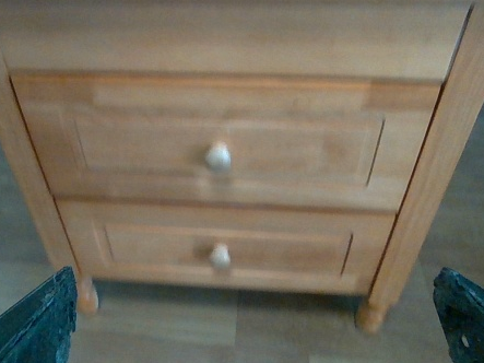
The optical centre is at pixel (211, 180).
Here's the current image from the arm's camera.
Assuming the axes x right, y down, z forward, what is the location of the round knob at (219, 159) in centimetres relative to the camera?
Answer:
(0.7, -2.0, 40.9)
